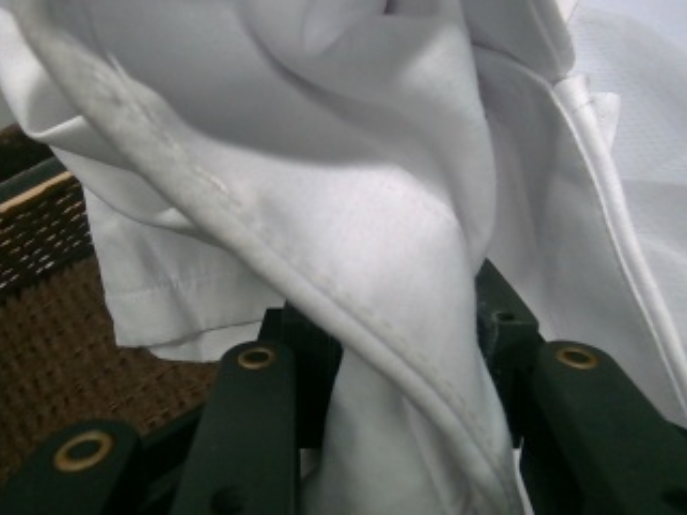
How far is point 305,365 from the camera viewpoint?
3.26 inches

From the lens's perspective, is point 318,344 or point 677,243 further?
point 677,243

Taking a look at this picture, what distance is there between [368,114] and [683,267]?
329 mm

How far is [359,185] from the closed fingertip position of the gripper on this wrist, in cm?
3.9

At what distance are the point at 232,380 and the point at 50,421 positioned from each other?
0.996 feet

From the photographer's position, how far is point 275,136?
0.260 feet

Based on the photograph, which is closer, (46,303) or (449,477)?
(449,477)

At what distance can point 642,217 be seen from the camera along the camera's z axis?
1.117 ft

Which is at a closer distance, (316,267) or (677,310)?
(316,267)

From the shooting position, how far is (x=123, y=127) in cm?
6.9

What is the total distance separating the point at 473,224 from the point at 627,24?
489mm

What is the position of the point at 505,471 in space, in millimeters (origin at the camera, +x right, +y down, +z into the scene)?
(25, 33, 71)

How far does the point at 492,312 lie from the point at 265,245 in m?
0.043

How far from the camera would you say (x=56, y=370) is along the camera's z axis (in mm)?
319

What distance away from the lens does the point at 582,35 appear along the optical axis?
1.458 ft

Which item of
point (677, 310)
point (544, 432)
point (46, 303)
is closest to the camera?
point (544, 432)

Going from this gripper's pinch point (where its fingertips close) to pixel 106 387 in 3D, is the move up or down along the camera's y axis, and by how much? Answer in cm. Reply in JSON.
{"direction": "down", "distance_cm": 8.0}

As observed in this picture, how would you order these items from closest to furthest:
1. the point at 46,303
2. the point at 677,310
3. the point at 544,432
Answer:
the point at 544,432 → the point at 677,310 → the point at 46,303

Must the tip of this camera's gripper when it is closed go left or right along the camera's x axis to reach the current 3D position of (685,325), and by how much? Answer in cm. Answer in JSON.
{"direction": "right", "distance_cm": 21.0}

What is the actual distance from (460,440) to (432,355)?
0.013 m

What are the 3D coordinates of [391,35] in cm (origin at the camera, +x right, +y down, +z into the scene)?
(0.8, -3.8, 8.0)

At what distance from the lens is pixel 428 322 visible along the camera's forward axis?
2.93 inches

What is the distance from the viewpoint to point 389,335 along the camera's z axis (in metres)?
0.072

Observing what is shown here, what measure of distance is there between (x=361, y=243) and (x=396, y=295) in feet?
0.033

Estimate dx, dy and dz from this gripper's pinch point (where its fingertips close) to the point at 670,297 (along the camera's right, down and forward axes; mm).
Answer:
(207, 19, 193)

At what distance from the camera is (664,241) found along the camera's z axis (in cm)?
33.0

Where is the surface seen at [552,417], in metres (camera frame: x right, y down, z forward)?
(0.030, 0.023, 0.066)
